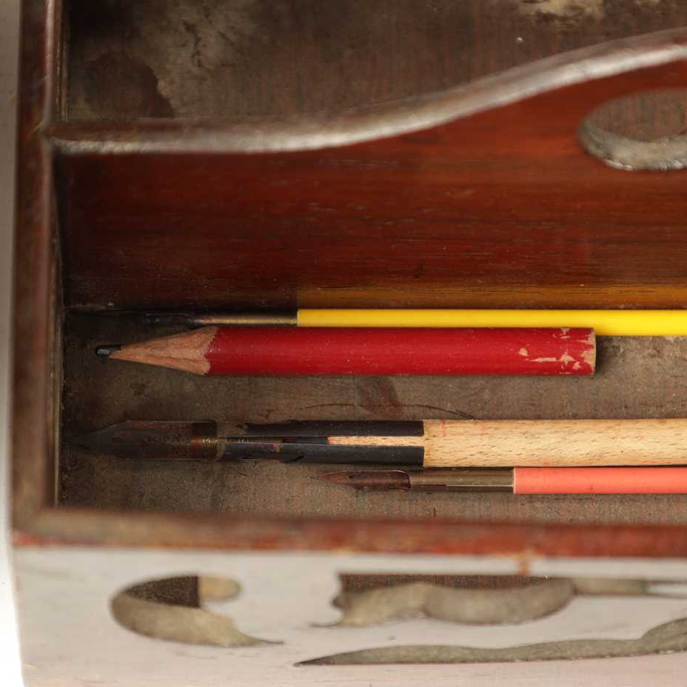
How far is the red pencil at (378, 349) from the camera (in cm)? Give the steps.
Edge pixels: (99, 349), (596, 349)
True span across the line of sight ≈ 8.5 cm
Span in the image = 596 - 99 = 497 px
Focal length ≈ 2900 px
Distance = focal length · true span / span in the image = 2900 · 8.5 / 497 = 49.6 cm
